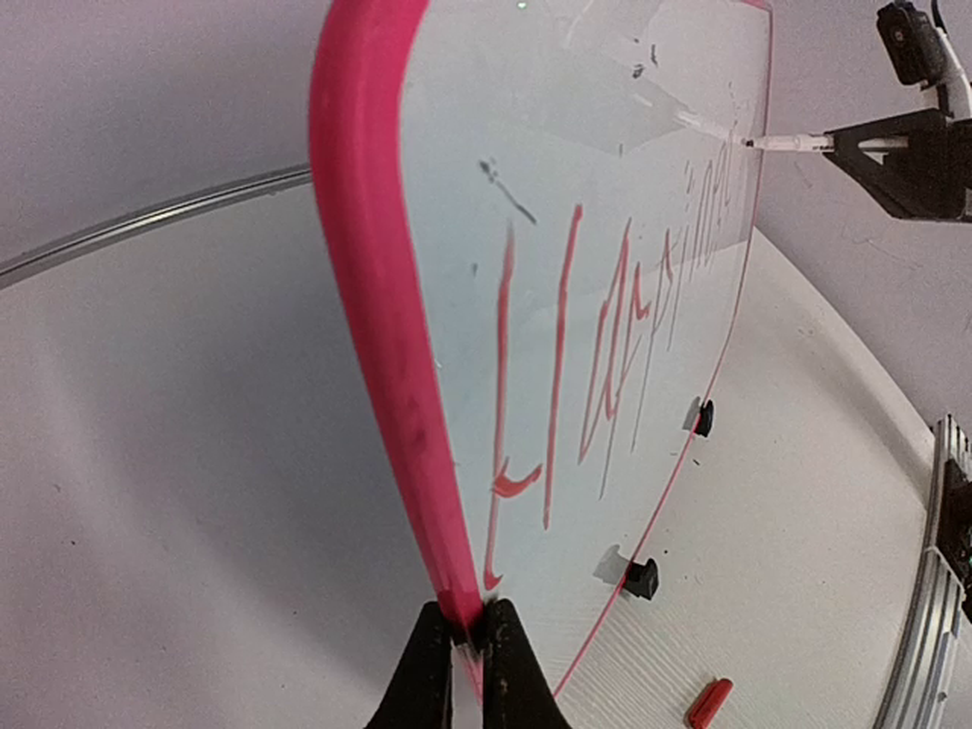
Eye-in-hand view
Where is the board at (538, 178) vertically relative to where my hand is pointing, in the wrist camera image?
81 mm up
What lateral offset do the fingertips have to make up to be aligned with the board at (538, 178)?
7 mm right
